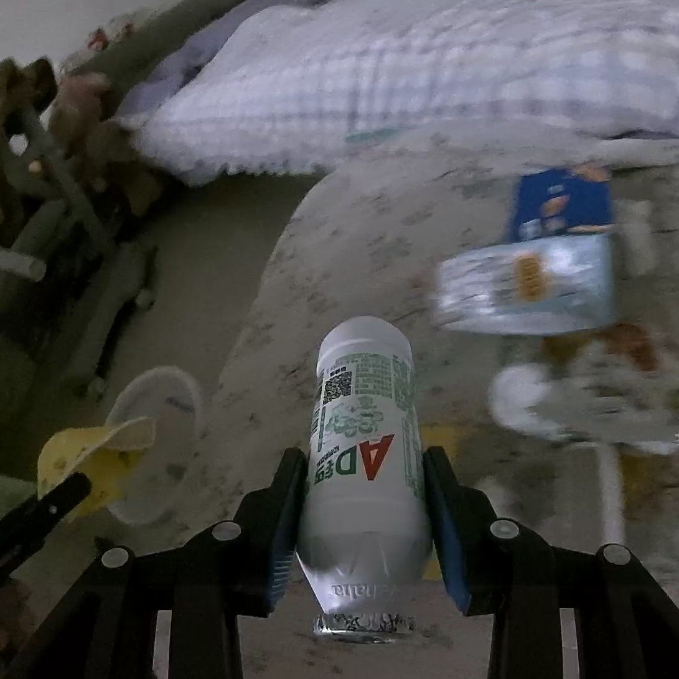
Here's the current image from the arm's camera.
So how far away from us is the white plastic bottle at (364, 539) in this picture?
85 millimeters
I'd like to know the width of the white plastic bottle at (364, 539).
32 millimeters
